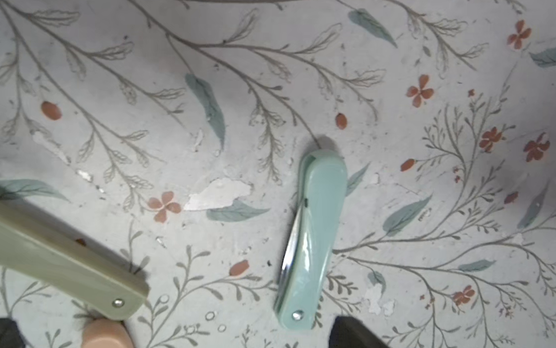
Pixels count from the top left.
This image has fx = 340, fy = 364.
is pixel column 280, row 5 behind pixel column 381, row 10 depth-wise
no
Compared with pixel column 334, row 209, is pixel column 280, row 70 farther from the camera?
no
which is deeper pixel column 238, row 70 or pixel column 396, row 79
Reply in plain English.
Pixel column 396, row 79 is further.
Find the real distance, not the image one, between pixel column 280, row 5 and pixel column 396, row 79. Roughly is fine. Reply in plain English.
Just about 7 cm.
Give me the depth of pixel column 159, row 293. Roughly is fine. Reply in plain English.
About 16 cm.
Estimate how far pixel column 159, row 293 lies from pixel column 334, row 209 in the physical scene. Roughly is fine. Reply in plain English.
Close to 9 cm.
